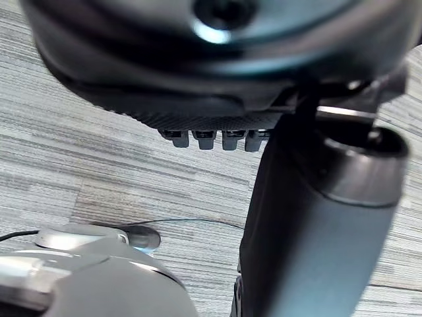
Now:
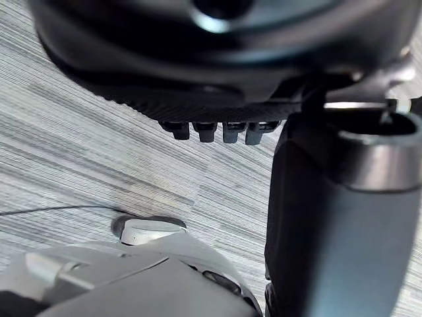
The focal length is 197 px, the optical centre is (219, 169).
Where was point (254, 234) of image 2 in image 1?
hidden
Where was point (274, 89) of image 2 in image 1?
on the gripper
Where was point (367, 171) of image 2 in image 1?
moved
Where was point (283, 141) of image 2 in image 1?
on the gripper
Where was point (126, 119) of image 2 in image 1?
hidden
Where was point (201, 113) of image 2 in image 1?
on the gripper
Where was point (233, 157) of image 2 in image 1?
hidden
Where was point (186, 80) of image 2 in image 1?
on the gripper
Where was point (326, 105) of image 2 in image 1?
moved
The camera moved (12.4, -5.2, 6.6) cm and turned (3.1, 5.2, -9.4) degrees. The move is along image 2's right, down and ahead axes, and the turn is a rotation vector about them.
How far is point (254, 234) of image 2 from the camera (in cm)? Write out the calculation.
In image 1: hidden, so can't triangulate
Depth by eye ≈ 70.7 cm
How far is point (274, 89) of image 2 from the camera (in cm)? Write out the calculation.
In image 1: it moves with the camera, so can't triangulate
Depth by eye ≈ 5.1 cm
